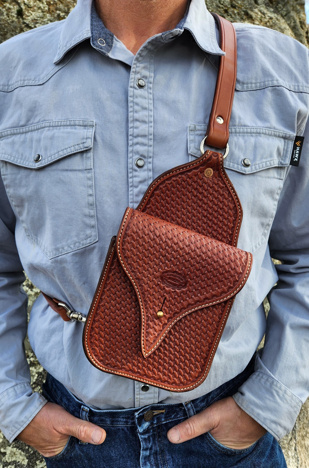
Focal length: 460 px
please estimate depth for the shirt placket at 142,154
63.7 cm
